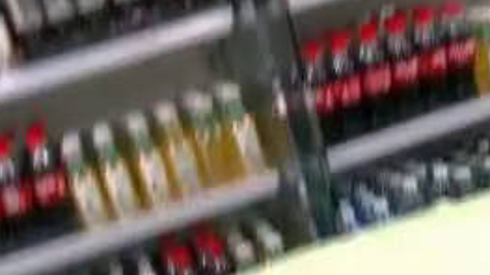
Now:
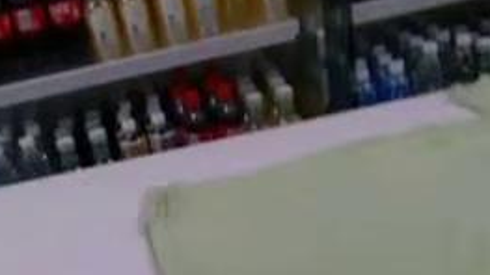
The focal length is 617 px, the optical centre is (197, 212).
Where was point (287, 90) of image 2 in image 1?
[276, 238]
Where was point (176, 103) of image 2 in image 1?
[166, 263]
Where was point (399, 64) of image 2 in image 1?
[383, 202]
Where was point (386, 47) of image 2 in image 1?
[367, 185]
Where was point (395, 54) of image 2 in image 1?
[377, 193]
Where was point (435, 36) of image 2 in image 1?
[412, 171]
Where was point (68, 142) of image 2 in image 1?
out of view
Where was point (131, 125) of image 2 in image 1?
out of view
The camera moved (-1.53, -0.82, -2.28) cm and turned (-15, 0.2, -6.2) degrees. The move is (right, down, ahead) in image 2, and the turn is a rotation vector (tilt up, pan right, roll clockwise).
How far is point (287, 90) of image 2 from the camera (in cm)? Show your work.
In image 1: (276, 238)
Lens distortion: small
With the camera's turn undone = (276, 238) rotated by (15, -0.2, 6.2) degrees = (281, 83)
Disparity in y = 83 − 90 = -7 px, too small to triangulate
Estimated depth ≈ 136.8 cm
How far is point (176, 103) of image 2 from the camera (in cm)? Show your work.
In image 1: (166, 263)
Lens distortion: small
With the camera's turn undone = (166, 263) rotated by (15, -0.2, 6.2) degrees = (167, 97)
Disparity in x = 167 − 176 = -9 px, too small to triangulate
Estimated depth ≈ 139.4 cm
